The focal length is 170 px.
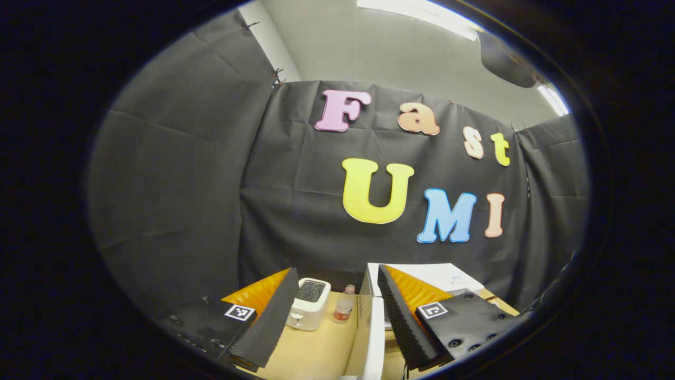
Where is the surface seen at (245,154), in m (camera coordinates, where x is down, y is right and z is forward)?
(-0.225, -0.462, 0.742)

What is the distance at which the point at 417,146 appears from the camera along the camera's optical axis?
79.8cm

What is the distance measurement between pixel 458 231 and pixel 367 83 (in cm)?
116.7

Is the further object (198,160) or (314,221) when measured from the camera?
(314,221)

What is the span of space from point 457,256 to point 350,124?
1.044 m

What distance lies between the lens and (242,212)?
2.498 feet

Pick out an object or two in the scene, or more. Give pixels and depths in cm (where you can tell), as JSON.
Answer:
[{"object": "wooden table", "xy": [316, 351]}, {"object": "small bottle", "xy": [345, 304], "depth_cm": 48.1}, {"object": "microwave", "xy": [427, 274], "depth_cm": 52.7}, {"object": "white toaster", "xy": [310, 303], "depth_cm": 43.3}]

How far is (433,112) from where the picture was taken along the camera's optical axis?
0.812 meters

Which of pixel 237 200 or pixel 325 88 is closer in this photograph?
pixel 237 200

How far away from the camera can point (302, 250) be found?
2.463ft

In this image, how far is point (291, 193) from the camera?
30.79 inches

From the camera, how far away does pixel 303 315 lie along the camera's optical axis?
14.95 inches

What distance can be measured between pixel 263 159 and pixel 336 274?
0.752m

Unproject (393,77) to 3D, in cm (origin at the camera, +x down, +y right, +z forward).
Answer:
(-181.4, 77.7, 169.4)

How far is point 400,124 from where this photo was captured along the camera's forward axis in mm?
822

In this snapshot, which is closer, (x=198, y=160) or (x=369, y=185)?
(x=198, y=160)

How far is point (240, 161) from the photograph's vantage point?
71.3 cm

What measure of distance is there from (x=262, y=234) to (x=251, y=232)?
62mm
